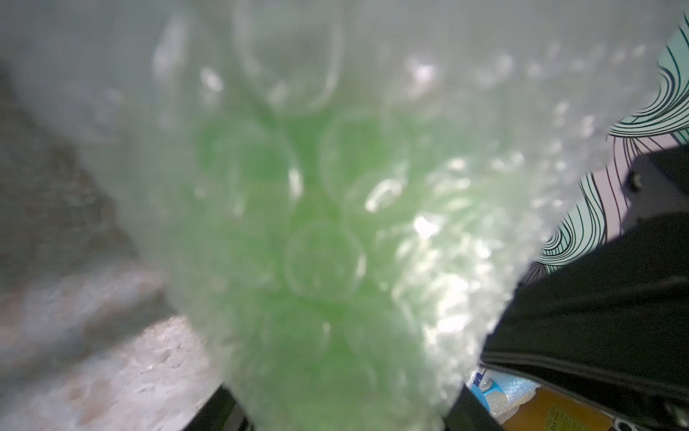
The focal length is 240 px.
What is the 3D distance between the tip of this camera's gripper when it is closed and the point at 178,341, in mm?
65

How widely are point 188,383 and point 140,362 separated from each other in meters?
0.03

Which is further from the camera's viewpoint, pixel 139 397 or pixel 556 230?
pixel 556 230

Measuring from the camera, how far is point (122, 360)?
0.09 metres

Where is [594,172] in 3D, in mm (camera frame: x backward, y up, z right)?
(-508, 87, 534)

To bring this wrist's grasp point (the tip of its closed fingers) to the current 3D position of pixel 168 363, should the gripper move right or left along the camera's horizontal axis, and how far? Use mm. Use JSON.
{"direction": "left", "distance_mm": 69}

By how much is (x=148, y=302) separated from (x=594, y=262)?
0.513ft

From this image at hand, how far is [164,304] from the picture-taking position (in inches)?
3.48

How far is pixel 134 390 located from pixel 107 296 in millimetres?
41

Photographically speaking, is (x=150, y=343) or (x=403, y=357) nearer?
(x=403, y=357)

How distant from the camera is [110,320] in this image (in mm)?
79

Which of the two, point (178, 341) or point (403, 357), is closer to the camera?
point (403, 357)

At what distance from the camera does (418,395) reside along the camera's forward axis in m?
0.06

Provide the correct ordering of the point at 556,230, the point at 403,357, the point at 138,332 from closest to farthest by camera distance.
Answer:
the point at 403,357 → the point at 138,332 → the point at 556,230

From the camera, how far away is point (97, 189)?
0.07 metres

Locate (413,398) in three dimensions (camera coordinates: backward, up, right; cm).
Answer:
(-6.3, -4.4, 1.9)

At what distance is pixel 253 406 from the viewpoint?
0.07 metres

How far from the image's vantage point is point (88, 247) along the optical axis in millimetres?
70

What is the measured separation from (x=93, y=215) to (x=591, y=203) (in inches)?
30.67

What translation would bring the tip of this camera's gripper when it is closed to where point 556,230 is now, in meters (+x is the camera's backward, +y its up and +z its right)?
(-0.511, 0.018, 0.543)

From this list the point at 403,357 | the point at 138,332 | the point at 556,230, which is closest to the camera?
the point at 403,357

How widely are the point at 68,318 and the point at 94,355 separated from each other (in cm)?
1.6

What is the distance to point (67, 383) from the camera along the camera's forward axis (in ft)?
0.25

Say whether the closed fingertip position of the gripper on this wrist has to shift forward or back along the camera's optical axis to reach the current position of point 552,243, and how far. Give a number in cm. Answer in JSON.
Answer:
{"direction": "forward", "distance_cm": 53.1}

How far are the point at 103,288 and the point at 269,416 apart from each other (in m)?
0.06

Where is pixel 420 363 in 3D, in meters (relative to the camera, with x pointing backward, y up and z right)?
(-0.064, -0.036, 0.021)

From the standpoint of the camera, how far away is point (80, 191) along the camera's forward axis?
0.215 ft
